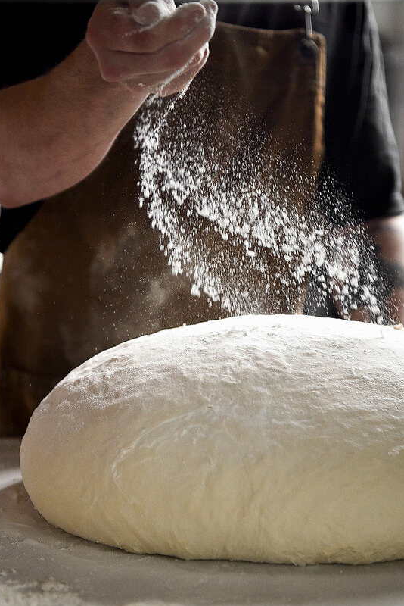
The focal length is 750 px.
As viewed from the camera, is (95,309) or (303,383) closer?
(303,383)

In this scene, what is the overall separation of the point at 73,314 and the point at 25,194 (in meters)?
0.19

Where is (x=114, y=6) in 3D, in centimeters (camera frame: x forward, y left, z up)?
(88, 10, 34)

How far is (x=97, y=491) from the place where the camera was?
0.76 m

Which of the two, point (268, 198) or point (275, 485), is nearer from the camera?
point (275, 485)

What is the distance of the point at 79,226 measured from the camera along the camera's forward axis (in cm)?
107

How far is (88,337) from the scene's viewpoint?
1109mm

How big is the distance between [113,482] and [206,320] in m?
0.35

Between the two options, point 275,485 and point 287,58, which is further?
point 287,58

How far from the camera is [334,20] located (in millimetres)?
1063

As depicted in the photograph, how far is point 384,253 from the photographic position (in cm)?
105

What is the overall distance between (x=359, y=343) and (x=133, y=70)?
392mm

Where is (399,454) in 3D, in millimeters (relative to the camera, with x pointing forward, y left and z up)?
(721, -190, -147)

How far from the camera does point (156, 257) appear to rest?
3.34 feet

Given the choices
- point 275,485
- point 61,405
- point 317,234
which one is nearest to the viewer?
point 275,485

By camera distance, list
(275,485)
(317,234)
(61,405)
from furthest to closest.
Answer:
(317,234), (61,405), (275,485)

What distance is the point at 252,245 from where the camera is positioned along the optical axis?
101 cm

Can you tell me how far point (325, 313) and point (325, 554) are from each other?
1.31 ft

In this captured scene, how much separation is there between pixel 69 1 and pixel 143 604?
75 cm

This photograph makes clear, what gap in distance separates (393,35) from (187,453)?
70 cm

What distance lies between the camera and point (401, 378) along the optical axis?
0.79 meters

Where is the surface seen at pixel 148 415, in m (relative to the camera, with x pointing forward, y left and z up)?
(0.77, 0.06, -0.12)

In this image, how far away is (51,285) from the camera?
111 cm
